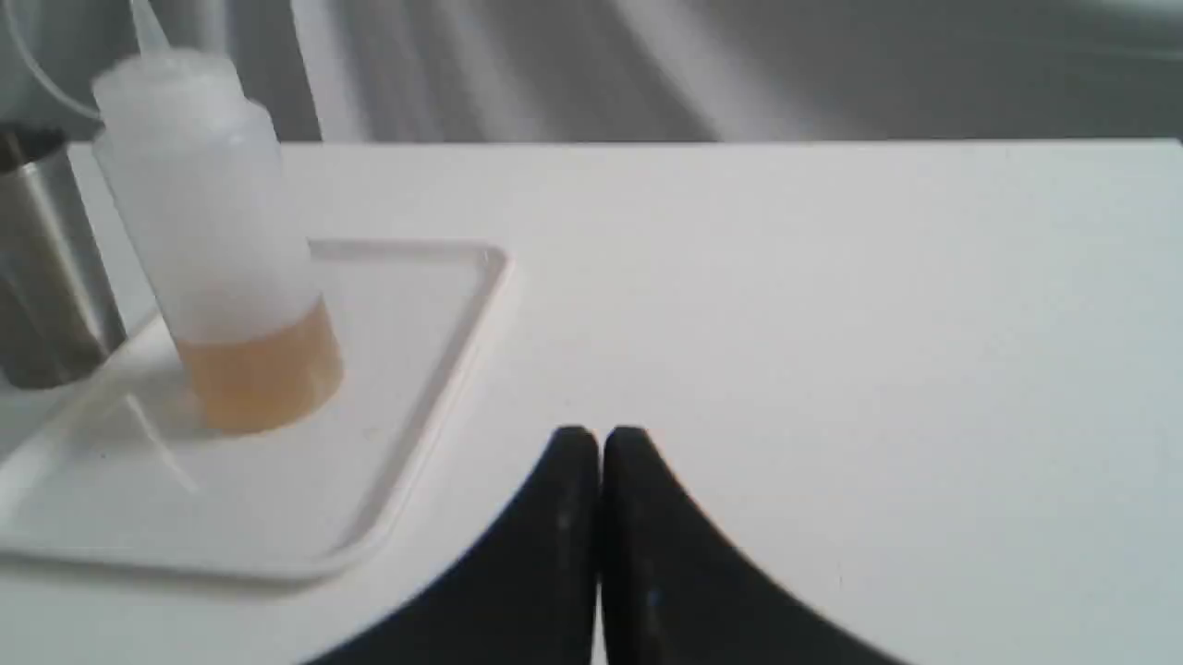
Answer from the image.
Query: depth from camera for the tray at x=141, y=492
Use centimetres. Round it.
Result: 36 centimetres.
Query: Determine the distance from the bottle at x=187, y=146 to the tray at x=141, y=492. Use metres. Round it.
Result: 0.15 metres.
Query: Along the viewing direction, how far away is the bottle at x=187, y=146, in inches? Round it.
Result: 12 inches.
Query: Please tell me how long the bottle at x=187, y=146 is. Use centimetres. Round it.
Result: 17 centimetres.
